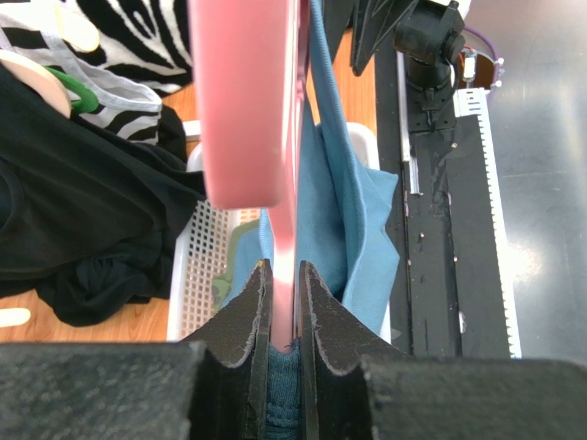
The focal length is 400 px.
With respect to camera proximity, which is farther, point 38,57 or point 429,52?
point 429,52

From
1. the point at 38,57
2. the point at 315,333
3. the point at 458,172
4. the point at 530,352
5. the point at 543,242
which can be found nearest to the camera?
the point at 315,333

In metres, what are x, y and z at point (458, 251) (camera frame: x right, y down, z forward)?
(0.226, 0.043, 0.545)

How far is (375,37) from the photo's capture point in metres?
0.299

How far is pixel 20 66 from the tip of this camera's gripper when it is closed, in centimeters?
22.8

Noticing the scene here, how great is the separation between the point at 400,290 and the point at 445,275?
0.206 ft

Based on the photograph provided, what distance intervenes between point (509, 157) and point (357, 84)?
27.2cm

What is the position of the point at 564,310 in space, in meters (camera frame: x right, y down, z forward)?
(0.338, 0.113, 0.494)

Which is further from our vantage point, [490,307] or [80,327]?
[80,327]

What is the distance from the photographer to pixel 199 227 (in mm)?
560

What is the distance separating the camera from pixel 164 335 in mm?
599

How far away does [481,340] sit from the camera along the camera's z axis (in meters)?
0.500

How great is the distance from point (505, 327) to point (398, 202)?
8.61 inches

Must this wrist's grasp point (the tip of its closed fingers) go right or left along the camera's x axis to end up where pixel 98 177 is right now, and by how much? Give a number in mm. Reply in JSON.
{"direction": "left", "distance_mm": 176}

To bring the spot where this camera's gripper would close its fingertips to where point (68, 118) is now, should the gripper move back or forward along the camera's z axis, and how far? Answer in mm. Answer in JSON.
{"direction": "forward", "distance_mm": 142}

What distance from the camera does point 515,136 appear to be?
58.6 cm

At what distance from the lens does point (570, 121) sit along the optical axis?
22.69 inches

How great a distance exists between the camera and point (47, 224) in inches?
16.76

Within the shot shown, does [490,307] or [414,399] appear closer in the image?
[414,399]

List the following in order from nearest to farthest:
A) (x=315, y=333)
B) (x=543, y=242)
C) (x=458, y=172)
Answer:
(x=315, y=333), (x=543, y=242), (x=458, y=172)

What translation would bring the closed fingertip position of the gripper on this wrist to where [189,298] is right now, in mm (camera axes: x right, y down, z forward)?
(-134, 82, 367)

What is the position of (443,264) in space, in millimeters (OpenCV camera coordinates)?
(205, 62, 545)

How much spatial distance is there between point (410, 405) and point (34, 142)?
34.7cm

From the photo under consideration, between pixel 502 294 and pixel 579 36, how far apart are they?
43.7cm

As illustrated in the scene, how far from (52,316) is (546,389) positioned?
0.765 meters

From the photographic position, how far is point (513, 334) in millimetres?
495

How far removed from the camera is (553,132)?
576 mm
